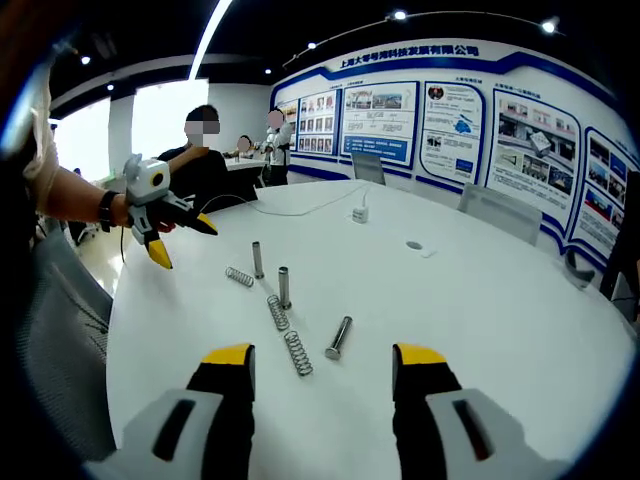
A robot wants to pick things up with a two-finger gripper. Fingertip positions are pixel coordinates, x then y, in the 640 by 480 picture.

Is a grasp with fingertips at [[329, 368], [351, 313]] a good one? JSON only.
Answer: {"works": true}

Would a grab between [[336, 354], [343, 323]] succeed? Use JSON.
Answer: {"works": false, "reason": "too_narrow"}

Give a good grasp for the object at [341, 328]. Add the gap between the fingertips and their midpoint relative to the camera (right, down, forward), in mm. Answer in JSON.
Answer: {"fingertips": [[327, 332], [355, 342]], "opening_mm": 34, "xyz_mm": [19, 101, 220]}

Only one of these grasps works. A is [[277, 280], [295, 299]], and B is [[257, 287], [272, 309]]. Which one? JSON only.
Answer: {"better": "A", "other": "misses"}

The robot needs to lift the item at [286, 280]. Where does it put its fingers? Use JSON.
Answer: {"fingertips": [[271, 292], [297, 290]]}

